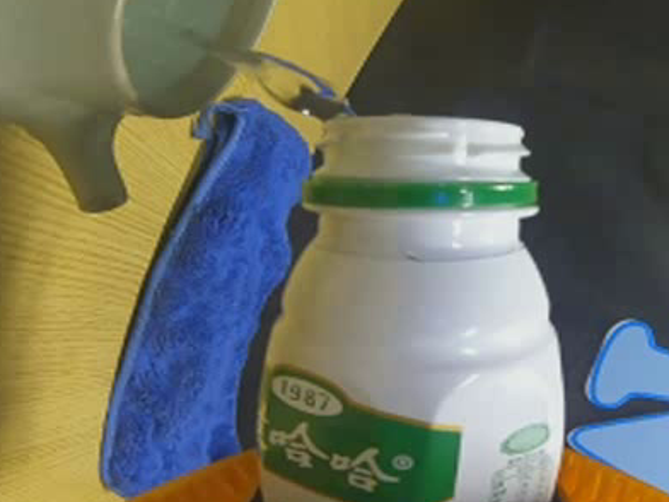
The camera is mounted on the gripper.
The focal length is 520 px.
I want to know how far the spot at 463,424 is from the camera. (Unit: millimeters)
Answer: 76 mm.
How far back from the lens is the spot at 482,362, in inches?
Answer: 3.0 in.
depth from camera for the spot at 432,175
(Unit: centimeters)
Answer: 8.0 cm.
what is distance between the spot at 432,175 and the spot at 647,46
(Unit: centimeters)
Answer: 65.7 cm.
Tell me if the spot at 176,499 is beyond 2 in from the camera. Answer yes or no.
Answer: Yes.
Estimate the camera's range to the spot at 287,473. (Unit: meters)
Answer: 0.090 m.
